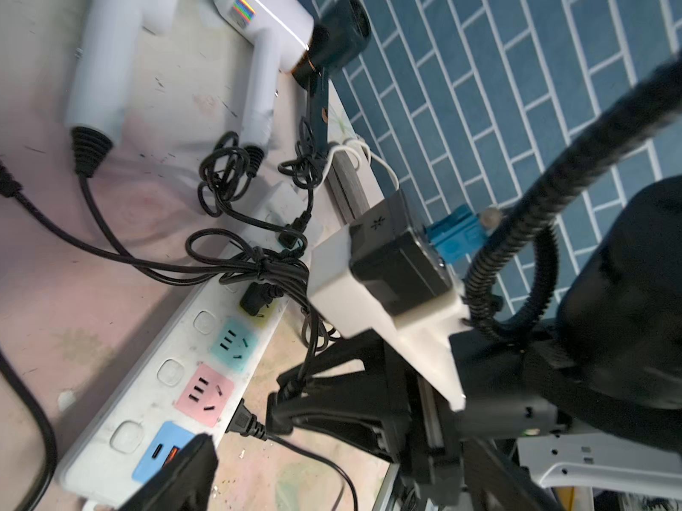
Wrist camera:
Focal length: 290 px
Measured from the camera, the surface at (x=41, y=342) is 177 mm away.
Of the surface at (x=434, y=81) and the surface at (x=550, y=80), the one sitting further away is the surface at (x=434, y=81).
The picture puts the surface at (x=127, y=45) at a depth of 235 mm.
From where the picture was taken, the surface at (x=170, y=201) is about 261 mm away.
The distance from the camera to the surface at (x=241, y=276) is 227 mm.
